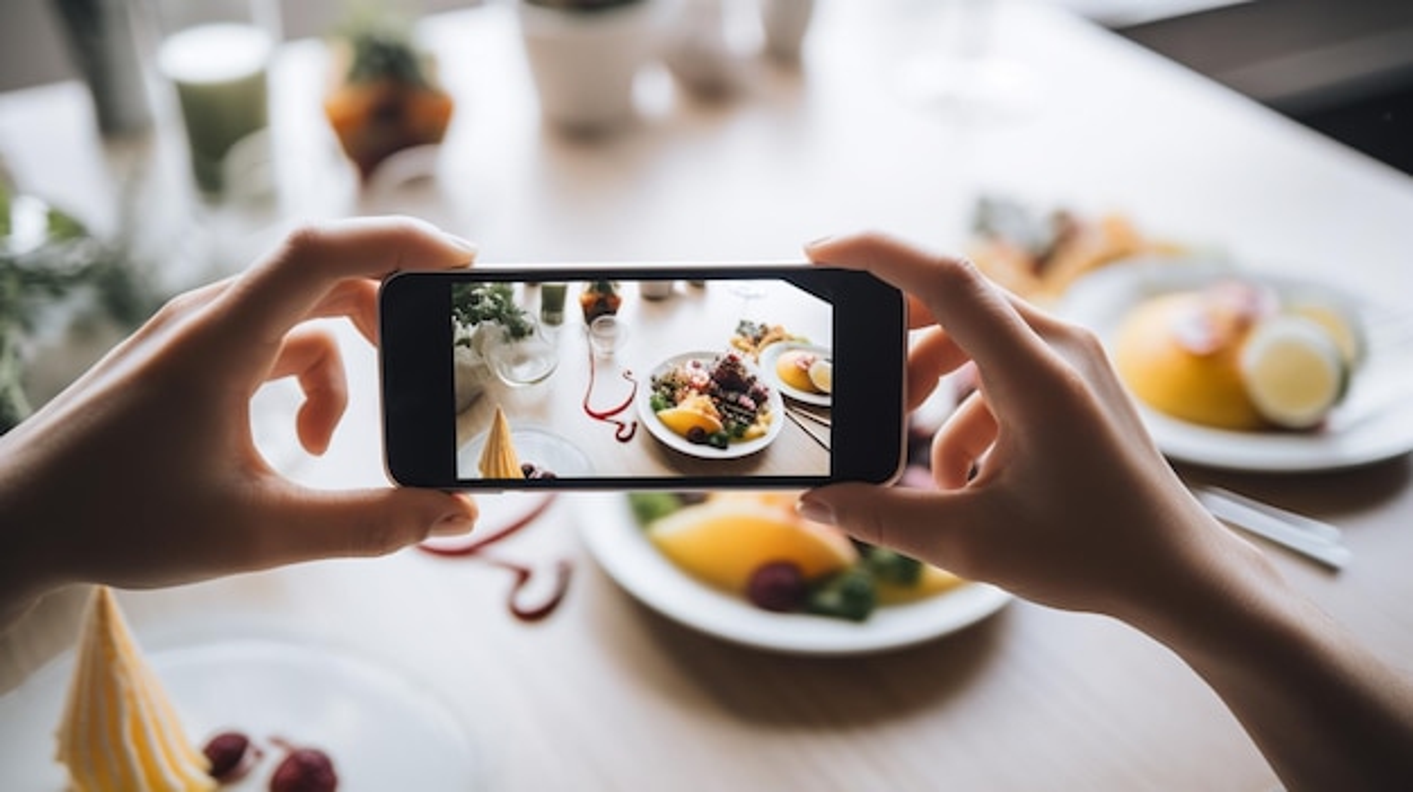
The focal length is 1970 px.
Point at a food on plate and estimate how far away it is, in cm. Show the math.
Position in the image: (779, 556)
Endpoints: (635, 515), (953, 587)
Size in the image = sqrt((953 - 635)^2 + (587 - 515)^2) = 326 px
Physical size ≈ 18.0 cm
Distance = focal length * physical size / size in the image = 1970 * 18.0 / 326 = 108.8 cm
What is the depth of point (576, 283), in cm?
96.7
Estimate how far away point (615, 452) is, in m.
0.965
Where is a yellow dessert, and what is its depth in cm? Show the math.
Position in the image: (1238, 357)
Endpoints: (1116, 350), (1357, 364)
Size in the image = sqrt((1357 - 1116)^2 + (364 - 350)^2) = 241 px
Physical size ≈ 14.8 cm
Distance = focal length * physical size / size in the image = 1970 * 14.8 / 241 = 121.0 cm
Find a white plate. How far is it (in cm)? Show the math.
Position in the image: (757, 621)
Endpoints: (594, 558), (992, 612)
Size in the image = sqrt((992 - 594)^2 + (612 - 558)^2) = 402 px
Physical size ≈ 21.6 cm
Distance = focal length * physical size / size in the image = 1970 * 21.6 / 402 = 105.9 cm
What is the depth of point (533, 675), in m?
1.056
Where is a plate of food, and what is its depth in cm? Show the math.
Position in the image: (773, 574)
Endpoints: (583, 533), (989, 614)
Size in the image = sqrt((989 - 583)^2 + (614 - 533)^2) = 414 px
Physical size ≈ 22.7 cm
Distance = focal length * physical size / size in the image = 1970 * 22.7 / 414 = 108.0 cm
